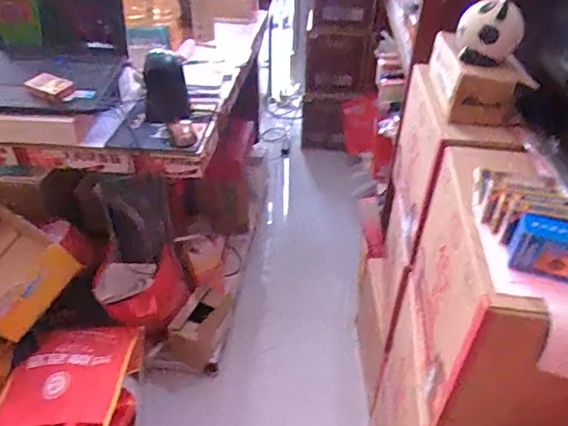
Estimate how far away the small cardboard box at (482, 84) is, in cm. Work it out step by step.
Endpoints: (430, 81), (535, 82)
Actual size ~ 21.0 cm
Size in the image = sqrt((535 - 430)**2 + (82 - 81)**2) = 105 px
Focal length ~ 470 px
Distance from the camera = focal length * actual size / size in the image = 470 * 21.0 / 105 = 94.0 cm
